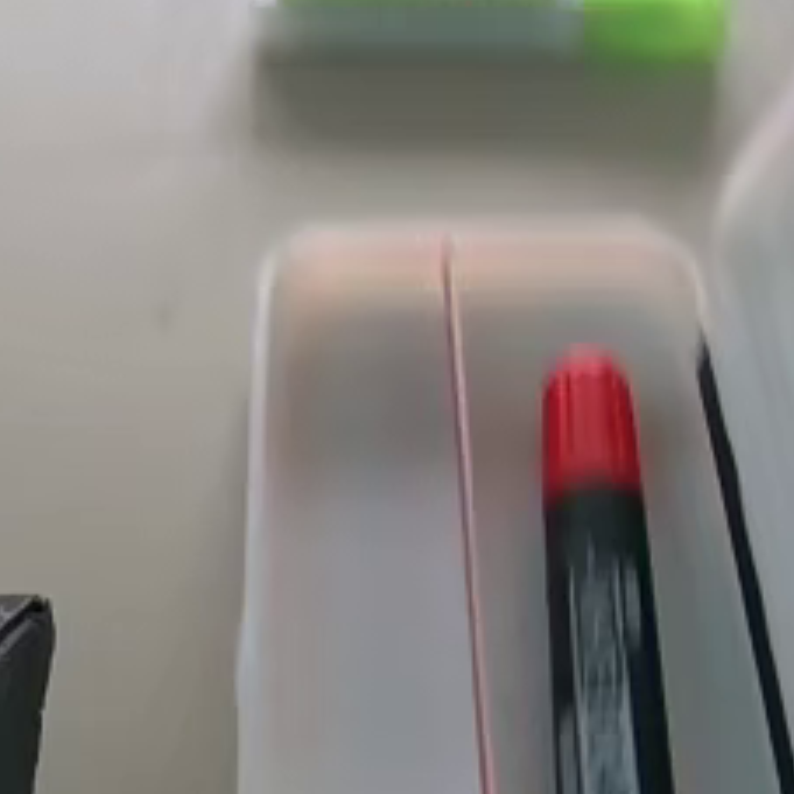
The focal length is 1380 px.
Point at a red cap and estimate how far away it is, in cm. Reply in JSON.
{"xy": [589, 435], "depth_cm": 24.5}
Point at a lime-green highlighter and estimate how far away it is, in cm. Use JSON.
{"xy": [634, 5], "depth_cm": 31.9}
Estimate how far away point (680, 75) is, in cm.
32.3
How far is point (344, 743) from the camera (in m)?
0.229
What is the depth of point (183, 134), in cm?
31.5
